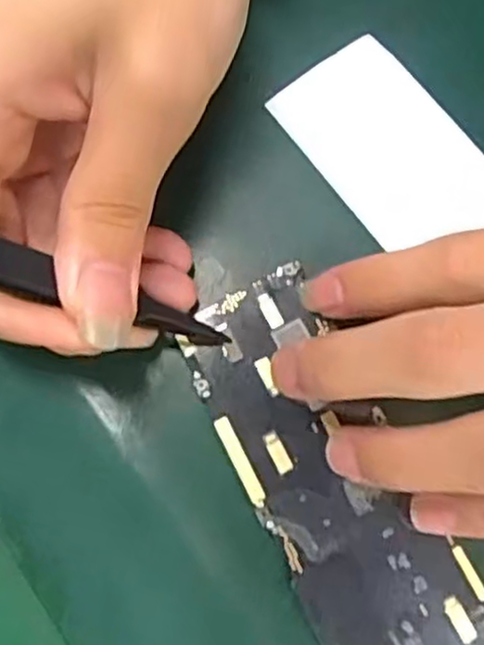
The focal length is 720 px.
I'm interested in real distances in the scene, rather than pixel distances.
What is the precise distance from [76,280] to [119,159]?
0.030m

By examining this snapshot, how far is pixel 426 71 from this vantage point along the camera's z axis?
23.5 cm

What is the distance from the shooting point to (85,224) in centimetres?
17.3

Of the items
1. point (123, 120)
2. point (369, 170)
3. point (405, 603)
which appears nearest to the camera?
point (123, 120)

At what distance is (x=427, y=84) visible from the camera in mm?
233

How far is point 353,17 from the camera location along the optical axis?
0.236 m

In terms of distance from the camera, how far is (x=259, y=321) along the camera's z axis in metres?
0.219

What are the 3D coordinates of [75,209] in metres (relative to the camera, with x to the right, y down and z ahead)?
(-0.040, -0.028, 0.173)

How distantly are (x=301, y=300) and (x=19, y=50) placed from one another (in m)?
0.109

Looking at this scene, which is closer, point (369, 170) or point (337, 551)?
point (337, 551)

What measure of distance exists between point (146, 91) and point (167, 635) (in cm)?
14.5

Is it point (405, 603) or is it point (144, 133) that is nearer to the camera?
point (144, 133)

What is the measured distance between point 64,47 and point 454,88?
139mm

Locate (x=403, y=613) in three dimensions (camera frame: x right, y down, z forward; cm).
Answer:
(4.3, 7.4, 20.9)

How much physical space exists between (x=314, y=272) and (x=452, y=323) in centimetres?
5.9

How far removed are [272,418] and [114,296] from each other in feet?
0.215

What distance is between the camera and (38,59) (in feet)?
0.511

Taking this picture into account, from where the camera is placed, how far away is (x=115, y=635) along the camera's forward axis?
0.695ft

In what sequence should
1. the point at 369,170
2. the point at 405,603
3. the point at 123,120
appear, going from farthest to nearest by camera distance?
the point at 369,170, the point at 405,603, the point at 123,120

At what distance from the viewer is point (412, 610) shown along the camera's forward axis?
0.209 metres

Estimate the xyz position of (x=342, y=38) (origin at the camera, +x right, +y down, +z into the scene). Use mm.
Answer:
(35, -98, 234)

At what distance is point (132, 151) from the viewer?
0.552 ft

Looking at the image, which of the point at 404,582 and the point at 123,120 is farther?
the point at 404,582
